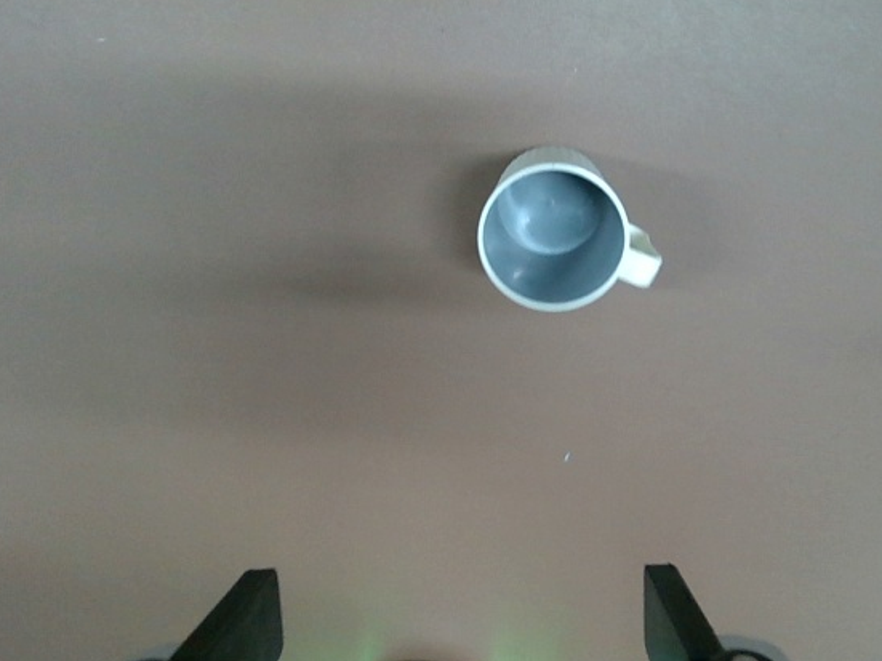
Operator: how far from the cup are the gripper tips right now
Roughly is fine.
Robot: 30 centimetres
